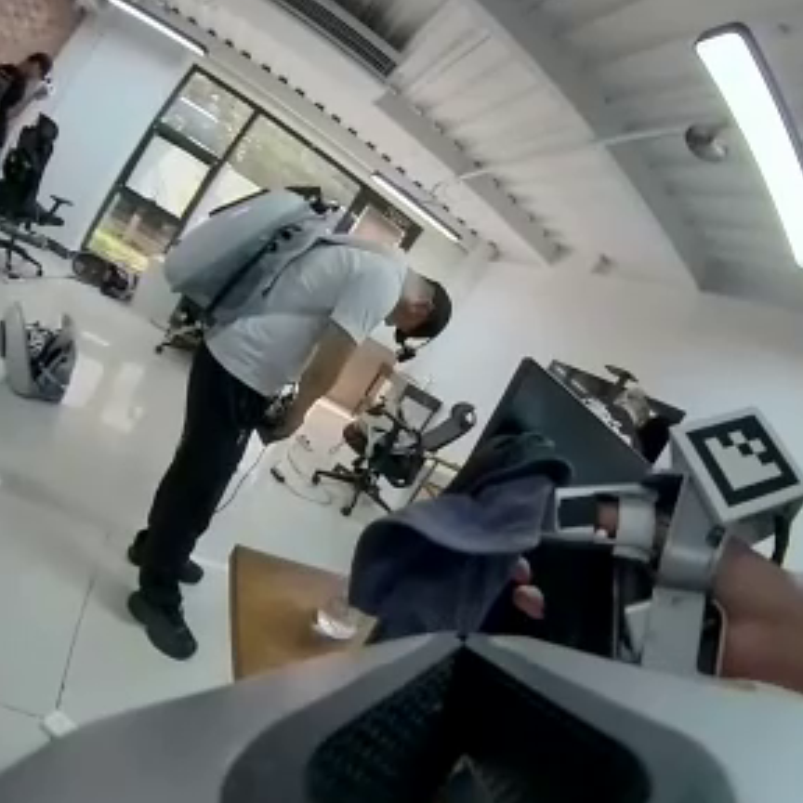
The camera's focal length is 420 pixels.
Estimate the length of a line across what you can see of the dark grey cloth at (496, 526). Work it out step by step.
Real span ≈ 13.8 cm
Edges: (370, 612), (571, 476)
Span in the image = sqrt((571 - 370)^2 + (612 - 476)^2) = 243 px
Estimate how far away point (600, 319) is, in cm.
339.3
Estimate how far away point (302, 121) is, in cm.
400.0
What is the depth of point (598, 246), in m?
3.58
